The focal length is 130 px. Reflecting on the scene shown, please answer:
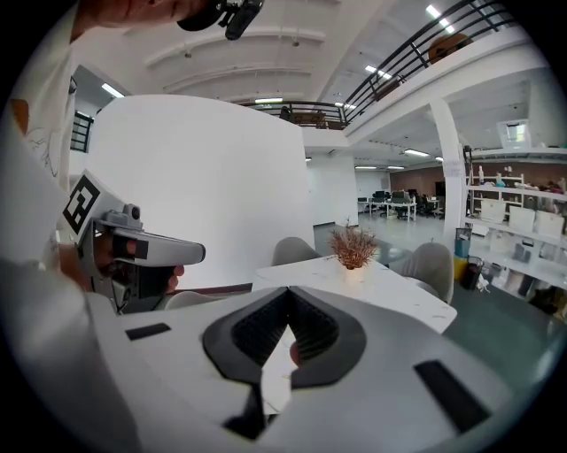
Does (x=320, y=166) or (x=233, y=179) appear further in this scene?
(x=320, y=166)

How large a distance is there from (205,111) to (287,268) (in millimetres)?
1675

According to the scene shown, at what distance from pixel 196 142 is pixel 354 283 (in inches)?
65.82

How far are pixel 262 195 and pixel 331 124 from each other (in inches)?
138.19

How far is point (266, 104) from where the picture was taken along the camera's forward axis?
116.68 inches

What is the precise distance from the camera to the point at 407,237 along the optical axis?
2640mm

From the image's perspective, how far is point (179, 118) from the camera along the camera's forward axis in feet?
2.993

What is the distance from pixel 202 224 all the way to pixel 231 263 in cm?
50.9

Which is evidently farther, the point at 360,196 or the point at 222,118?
the point at 360,196

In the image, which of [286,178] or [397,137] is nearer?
[286,178]

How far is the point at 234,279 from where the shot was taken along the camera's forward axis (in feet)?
4.538

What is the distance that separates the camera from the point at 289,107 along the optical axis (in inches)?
118.40

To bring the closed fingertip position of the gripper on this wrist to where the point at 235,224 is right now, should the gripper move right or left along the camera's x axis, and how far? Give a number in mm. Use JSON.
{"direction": "left", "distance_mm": 515}

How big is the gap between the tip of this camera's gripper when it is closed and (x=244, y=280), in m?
1.532

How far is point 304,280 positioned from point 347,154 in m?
4.978

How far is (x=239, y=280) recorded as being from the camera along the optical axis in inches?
55.46

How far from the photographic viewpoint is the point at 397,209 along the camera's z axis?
14.325 ft

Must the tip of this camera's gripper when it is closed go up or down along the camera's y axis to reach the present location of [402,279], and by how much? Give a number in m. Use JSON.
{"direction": "down", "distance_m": 0.199}

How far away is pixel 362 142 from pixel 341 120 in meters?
0.990

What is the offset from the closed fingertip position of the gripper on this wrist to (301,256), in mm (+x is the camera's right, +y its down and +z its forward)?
(136, 221, 993)

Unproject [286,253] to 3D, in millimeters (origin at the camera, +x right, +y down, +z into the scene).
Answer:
(3, 247, 1085)

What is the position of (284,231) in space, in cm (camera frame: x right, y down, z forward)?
(-1.6, 9.0, 153.8)

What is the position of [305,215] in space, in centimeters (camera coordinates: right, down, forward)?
(23.1, -10.0, 161.7)

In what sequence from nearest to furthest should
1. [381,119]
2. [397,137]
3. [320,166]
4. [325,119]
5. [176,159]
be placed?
[176,159], [381,119], [397,137], [325,119], [320,166]

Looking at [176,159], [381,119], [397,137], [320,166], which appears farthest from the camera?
[320,166]

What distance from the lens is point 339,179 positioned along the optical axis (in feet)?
14.561

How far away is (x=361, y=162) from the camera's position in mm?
4498
